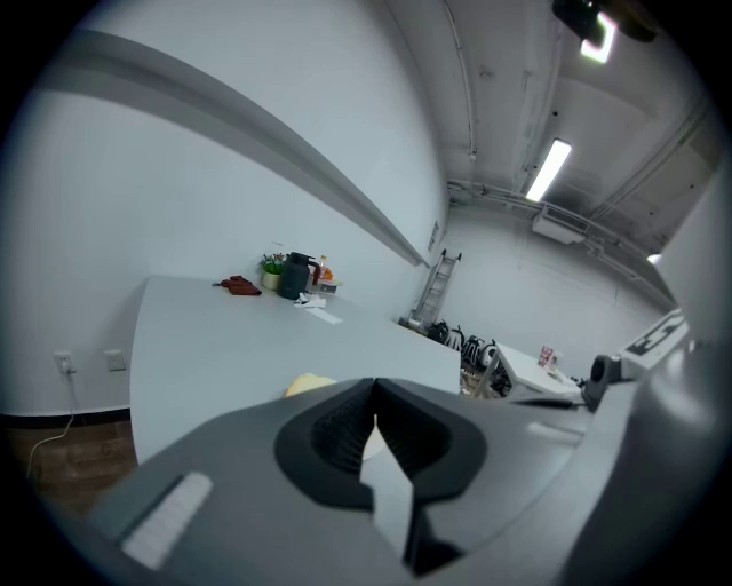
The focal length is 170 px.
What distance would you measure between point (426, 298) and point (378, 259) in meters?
1.952

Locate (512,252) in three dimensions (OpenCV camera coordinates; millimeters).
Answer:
(2844, -798, 2746)

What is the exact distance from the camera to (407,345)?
679mm

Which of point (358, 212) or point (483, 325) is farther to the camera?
point (483, 325)

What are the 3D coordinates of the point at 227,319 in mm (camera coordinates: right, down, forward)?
(-394, 75, 404)

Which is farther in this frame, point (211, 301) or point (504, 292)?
point (504, 292)

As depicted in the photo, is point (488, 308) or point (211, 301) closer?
point (211, 301)

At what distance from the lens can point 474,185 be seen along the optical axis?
245.1 centimetres

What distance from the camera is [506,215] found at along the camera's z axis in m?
2.811

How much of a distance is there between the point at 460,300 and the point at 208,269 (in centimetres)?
359.5

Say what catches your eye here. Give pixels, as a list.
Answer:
- bread [307,385]

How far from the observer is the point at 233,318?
1.388ft

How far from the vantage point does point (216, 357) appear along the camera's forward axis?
0.265m

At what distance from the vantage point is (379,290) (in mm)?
2053

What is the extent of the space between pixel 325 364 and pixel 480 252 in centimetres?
367.4

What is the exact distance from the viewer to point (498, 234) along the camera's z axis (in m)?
2.886

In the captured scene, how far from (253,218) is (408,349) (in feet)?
2.966

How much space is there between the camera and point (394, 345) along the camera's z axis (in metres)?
0.636
